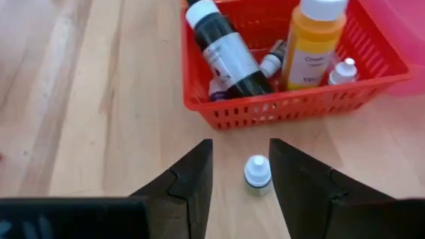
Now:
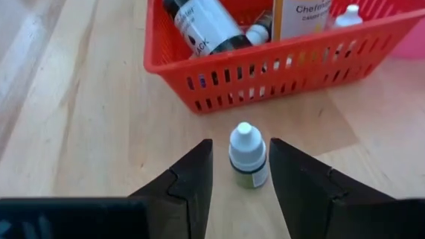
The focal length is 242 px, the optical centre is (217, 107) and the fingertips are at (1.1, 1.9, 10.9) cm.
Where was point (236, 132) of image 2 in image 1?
[251, 162]
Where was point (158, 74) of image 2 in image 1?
[194, 110]
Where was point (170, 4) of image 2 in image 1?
[201, 40]
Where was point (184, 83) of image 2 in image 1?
[212, 113]
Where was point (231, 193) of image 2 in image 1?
[240, 199]
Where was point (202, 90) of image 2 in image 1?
[224, 117]
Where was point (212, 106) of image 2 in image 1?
[230, 126]
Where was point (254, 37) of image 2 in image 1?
[268, 65]
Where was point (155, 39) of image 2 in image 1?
[190, 74]
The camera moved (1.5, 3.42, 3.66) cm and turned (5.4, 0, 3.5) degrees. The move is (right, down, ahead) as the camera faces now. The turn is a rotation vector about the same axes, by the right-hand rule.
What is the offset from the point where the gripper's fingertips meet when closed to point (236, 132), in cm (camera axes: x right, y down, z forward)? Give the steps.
In image 1: (251, 162)
Lens distortion: small
Corrected for the turn = (251, 162) rotated by (-5.4, 0, -3.5) degrees = (256, 184)
Disparity in y = 184 - 132 = 52 px
Pixels from centre = 184 - 107 = 77 px
Depth = (focal length × move down - pixels from centre × move ahead) / disparity = (242 × 3.42 - 77 × 3.66) / 52 = (827.64 - 281.82) / 52 = 545.82 / 52 = 10.5 cm
Right of the camera = (x - centre x) × depth / focal length = (236 - 217) × 10.5 / 242 = 0.8 cm
Down from the camera = (y - centre y) × depth / focal length = (132 - 107) × 10.5 / 242 = 1.1 cm
Offset = (right, down, depth) - fingertips = (0.8, 1.1, 10.5) - (1.1, 1.9, 10.9) = (-0.3, -0.8, -0.4) cm
Between the fingers? yes
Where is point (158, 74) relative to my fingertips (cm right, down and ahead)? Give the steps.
In image 1: (194, 110)
Lens distortion: small
Corrected for the turn = (194, 110) rotated by (-5.4, 0, -3.5) degrees = (195, 134)
Disparity in y = 134 - 74 = 60 px
Pixels from centre = 134 - 107 = 27 px
Depth = (focal length × move down - pixels from centre × move ahead) / disparity = (242 × 3.42 - 27 × 3.66) / 60 = (827.64 - 98.82) / 60 = 728.82 / 60 = 12.1 cm
Right of the camera = (x - centre x) × depth / focal length = (158 - 217) × 12.1 / 242 = -2.9 cm
Down from the camera = (y - centre y) × depth / focal length = (74 - 107) × 12.1 / 242 = -1.7 cm
Offset = (right, down, depth) - fingertips = (-2.9, -1.7, 12.1) - (1.1, 1.9, 10.9) = (-4.0, -3.6, 1.2) cm
Between the fingers? no
